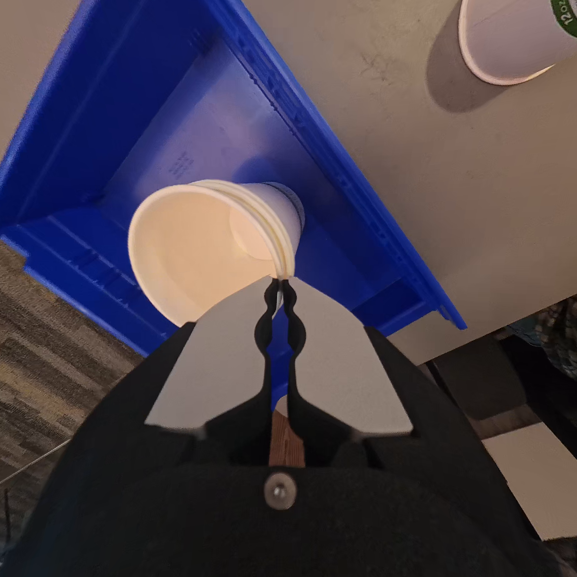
Of the spot at pixel (0, 425) and the spot at pixel (405, 198), the one in front from the camera's view is the spot at pixel (405, 198).
The direct distance between the spot at pixel (501, 424) and the spot at pixel (389, 371) works out to 1954 millimetres.
From the viewpoint of this photo, the spot at pixel (379, 426) is 63 millimetres away.
Of the spot at pixel (331, 229) and the spot at pixel (501, 424), the one sitting further away is the spot at pixel (501, 424).
